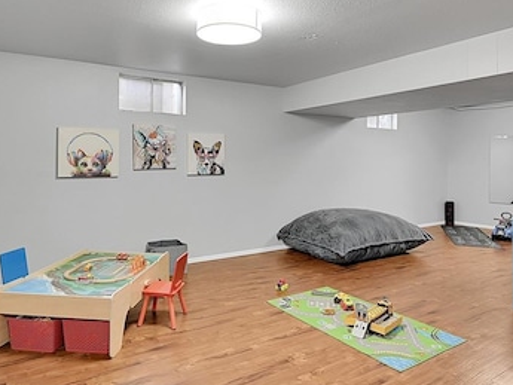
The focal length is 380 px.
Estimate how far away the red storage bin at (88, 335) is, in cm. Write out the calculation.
Endpoints: (62, 337), (109, 337)
Real size ≈ 34.1 cm
Size in the image = 109 − 62 = 47 px
Depth = focal length × real size ÷ size in the image = 380 × 34.1 ÷ 47 = 275.7 cm
